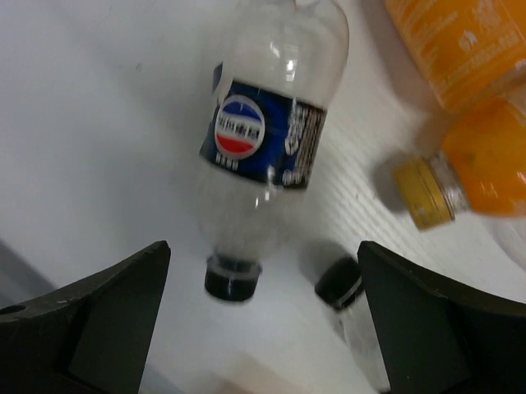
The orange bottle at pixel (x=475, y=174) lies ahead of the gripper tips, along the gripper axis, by 2.7 cm.
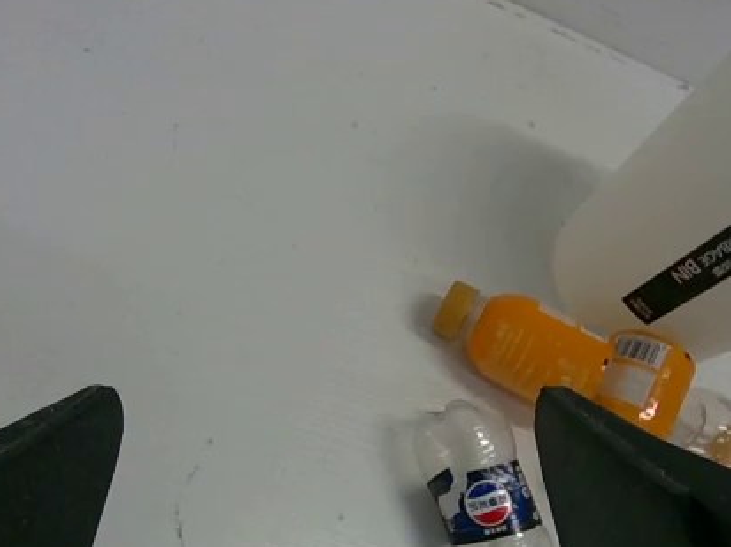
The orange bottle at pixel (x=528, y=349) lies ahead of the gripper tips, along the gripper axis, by 19.1 cm.
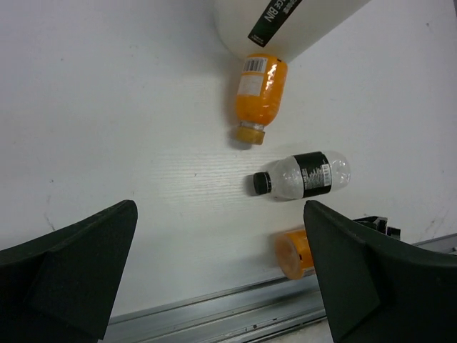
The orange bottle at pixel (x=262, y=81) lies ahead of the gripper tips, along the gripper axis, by 24.4 cm.
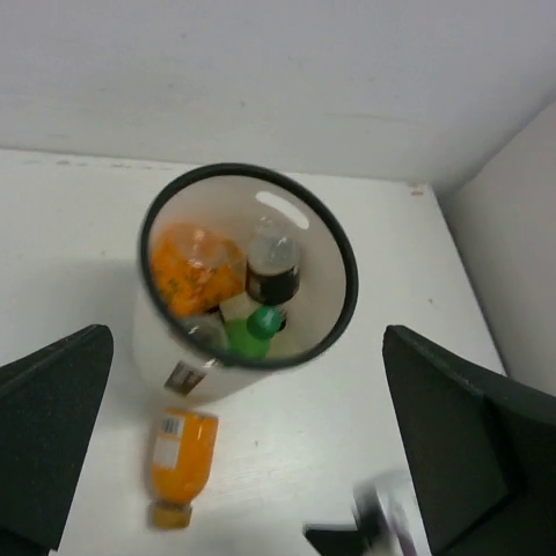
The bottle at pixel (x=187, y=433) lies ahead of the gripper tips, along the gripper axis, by 9.6 cm.
